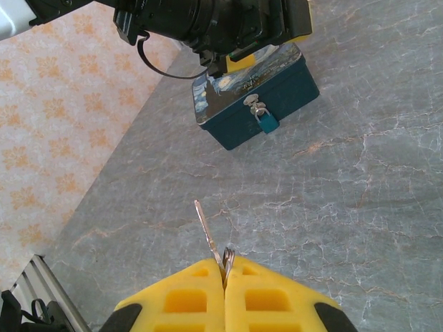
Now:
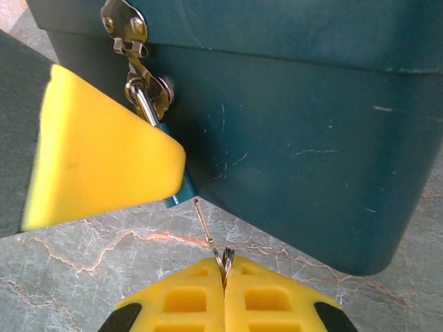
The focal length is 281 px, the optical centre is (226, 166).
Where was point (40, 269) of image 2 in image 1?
hidden
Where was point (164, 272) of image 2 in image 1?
hidden
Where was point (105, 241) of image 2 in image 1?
hidden
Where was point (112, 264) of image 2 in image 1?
hidden
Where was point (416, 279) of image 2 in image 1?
[411, 286]
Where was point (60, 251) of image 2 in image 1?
hidden
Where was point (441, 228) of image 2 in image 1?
[421, 254]
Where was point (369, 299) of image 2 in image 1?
[386, 301]
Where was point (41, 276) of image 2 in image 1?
hidden
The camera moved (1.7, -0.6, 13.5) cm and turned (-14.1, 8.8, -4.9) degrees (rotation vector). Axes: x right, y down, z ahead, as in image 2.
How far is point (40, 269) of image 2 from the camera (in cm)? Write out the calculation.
Match in image 1: hidden, so can't triangulate
Estimated depth ≈ 24.5 cm
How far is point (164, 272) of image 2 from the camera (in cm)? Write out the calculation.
Match in image 1: hidden, so can't triangulate
Estimated depth ≈ 19.3 cm
